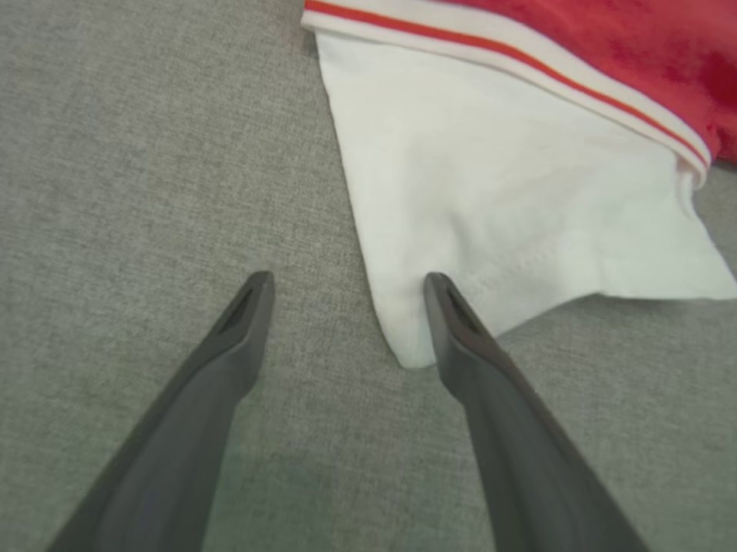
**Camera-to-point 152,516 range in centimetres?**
5.3 centimetres

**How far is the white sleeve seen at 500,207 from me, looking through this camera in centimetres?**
11.0 centimetres

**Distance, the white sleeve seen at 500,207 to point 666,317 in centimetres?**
7.8 centimetres

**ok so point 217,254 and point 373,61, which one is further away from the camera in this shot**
Point 373,61

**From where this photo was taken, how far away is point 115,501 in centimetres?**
5.0 centimetres

